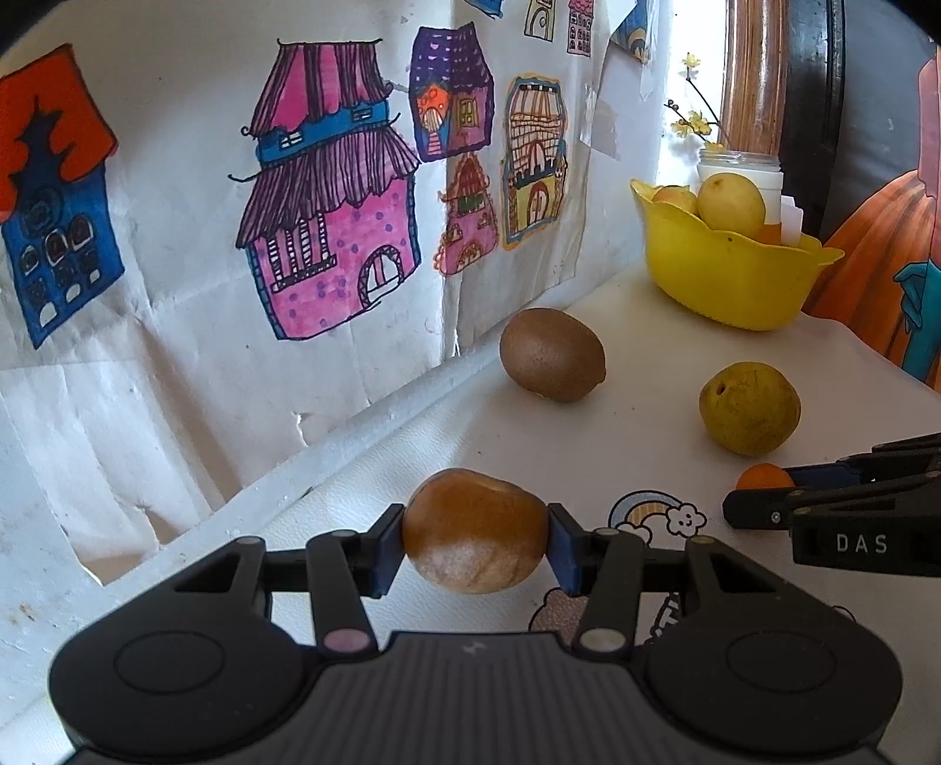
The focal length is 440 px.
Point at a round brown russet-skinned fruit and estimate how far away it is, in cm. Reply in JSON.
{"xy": [475, 535], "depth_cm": 12.3}
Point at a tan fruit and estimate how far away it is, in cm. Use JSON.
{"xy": [730, 200], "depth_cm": 25.6}
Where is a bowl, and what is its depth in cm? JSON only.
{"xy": [733, 280], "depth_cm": 30.1}
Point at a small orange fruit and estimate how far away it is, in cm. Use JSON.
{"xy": [759, 476], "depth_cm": 18.1}
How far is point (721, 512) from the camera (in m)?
0.194
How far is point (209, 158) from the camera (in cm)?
9.7
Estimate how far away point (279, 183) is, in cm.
12.1
